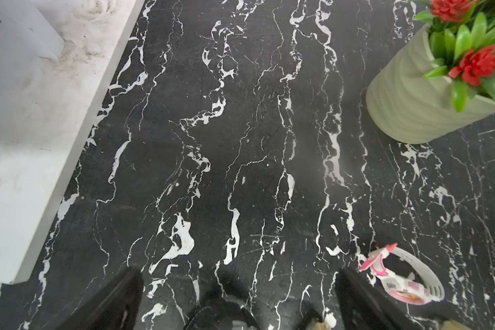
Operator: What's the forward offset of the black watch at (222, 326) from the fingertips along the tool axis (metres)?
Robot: ~0.023 metres
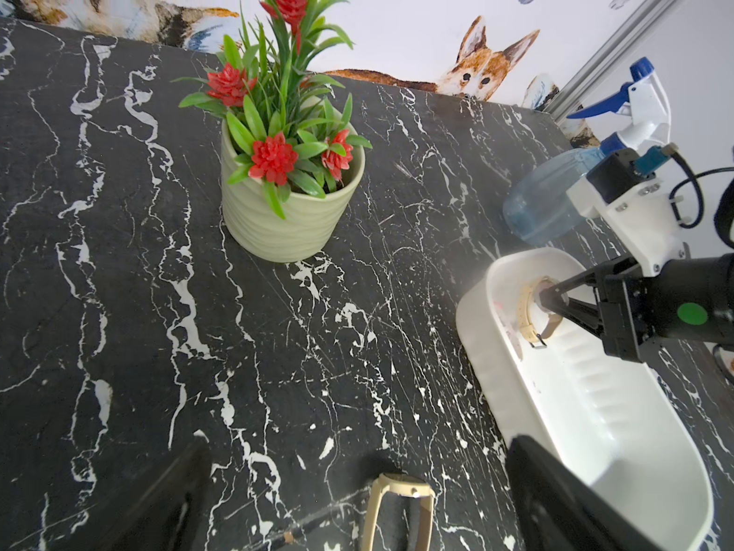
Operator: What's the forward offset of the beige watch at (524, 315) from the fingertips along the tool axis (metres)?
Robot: ~0.226 metres
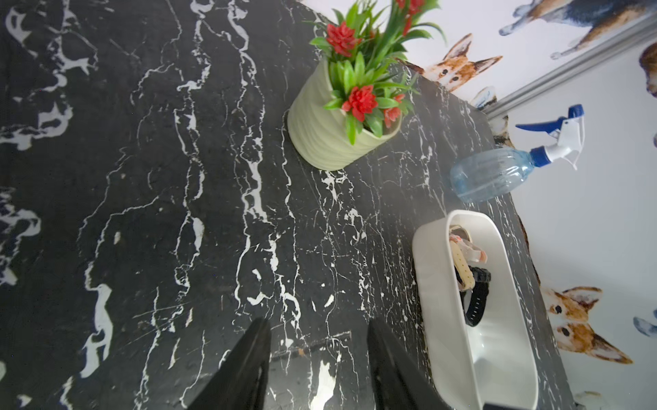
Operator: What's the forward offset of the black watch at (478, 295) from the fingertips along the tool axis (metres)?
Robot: ~0.197 metres
